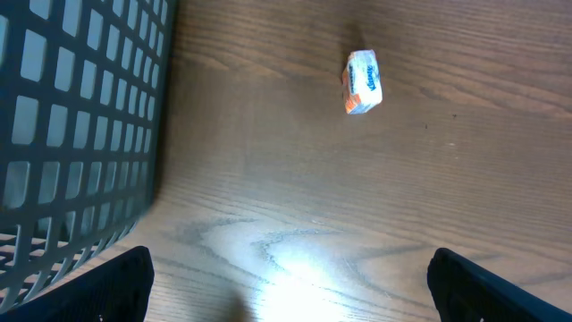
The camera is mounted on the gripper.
pixel (70, 259) range from camera (cm)	21.1
farther from lens, pixel (384, 121) or pixel (113, 76)	pixel (384, 121)
camera distance pixel (164, 289) minus pixel (31, 294) (cm)	19.4
which farther pixel (490, 307) or pixel (25, 121)	pixel (25, 121)
Euclidean pixel (25, 121)–pixel (31, 294) (cm)	10.6
